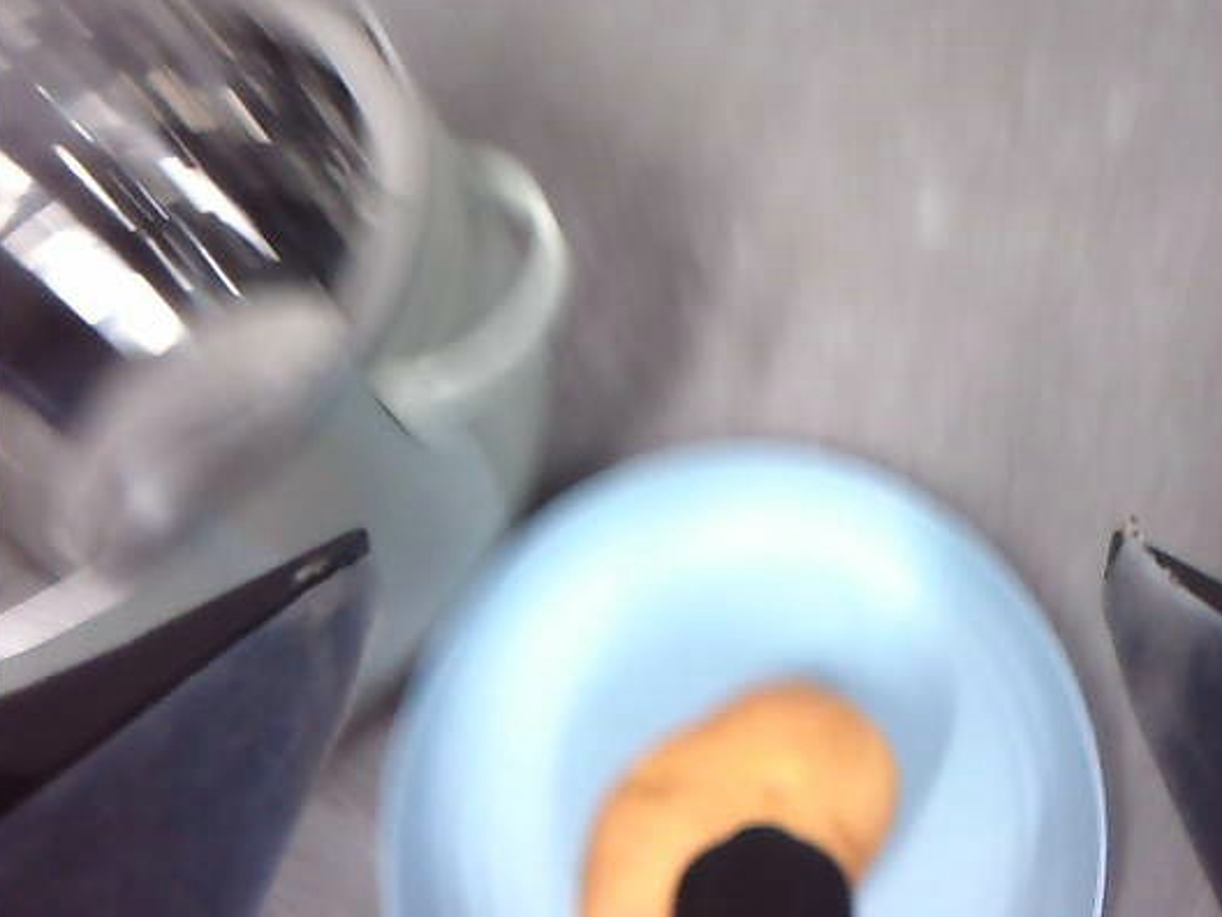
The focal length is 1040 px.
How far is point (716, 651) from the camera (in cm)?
32.7
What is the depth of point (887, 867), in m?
0.293
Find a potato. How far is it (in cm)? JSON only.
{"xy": [762, 781], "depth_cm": 25.5}
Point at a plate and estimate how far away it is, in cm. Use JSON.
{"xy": [751, 573], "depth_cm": 33.8}
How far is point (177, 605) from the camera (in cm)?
23.6
